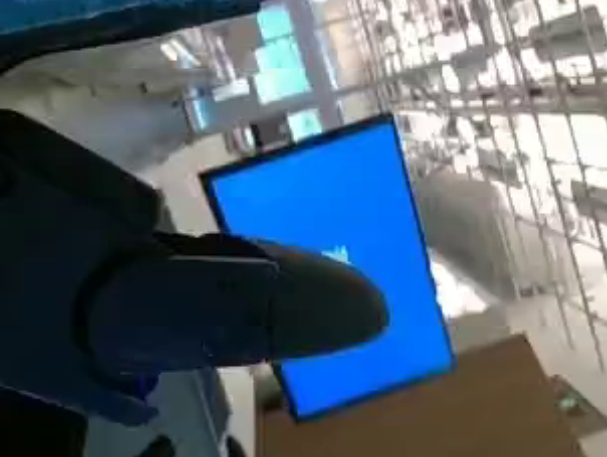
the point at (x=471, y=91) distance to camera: 19 feet
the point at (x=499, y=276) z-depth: 20 feet
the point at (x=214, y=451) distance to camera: 4 feet
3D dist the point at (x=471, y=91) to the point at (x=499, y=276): 5 feet
